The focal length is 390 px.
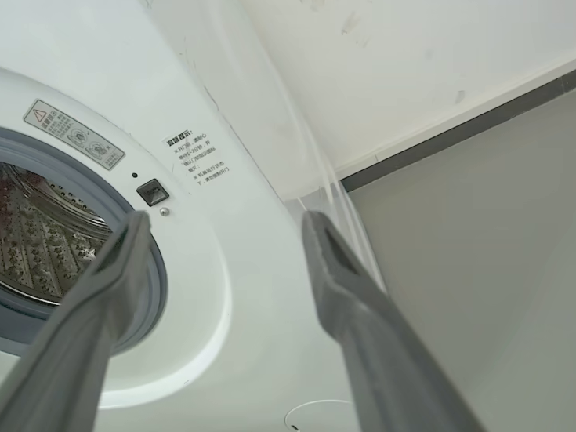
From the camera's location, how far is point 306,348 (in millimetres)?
439

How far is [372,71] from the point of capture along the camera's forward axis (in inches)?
34.09

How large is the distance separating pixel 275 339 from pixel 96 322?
0.375 meters

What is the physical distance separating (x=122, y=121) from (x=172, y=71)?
56mm

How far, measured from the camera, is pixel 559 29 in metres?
0.836

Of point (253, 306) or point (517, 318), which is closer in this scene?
point (253, 306)

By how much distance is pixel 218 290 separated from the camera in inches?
15.73

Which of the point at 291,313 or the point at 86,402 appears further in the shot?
the point at 291,313

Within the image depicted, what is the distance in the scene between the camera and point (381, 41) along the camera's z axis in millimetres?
831

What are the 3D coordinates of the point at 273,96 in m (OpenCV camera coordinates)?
(-0.022, -0.178, 0.571)

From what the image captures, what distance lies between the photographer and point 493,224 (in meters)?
0.762

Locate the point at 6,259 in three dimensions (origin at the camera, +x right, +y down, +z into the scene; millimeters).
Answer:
(-524, 84, 647)

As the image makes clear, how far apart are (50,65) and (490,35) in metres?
0.862

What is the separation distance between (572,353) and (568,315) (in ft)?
0.187

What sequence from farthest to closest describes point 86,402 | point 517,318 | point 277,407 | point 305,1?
point 305,1 > point 517,318 > point 277,407 > point 86,402

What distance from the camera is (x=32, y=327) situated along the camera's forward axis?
49.2 cm

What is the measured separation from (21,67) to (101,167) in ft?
0.330

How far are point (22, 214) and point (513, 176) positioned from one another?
980 millimetres

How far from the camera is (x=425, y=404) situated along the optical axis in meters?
0.066

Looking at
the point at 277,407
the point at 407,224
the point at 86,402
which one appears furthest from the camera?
the point at 407,224

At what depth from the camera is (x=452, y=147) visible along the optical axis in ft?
3.194

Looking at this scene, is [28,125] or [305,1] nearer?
[28,125]

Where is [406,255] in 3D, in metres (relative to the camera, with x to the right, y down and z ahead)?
(0.226, 0.075, 0.807)
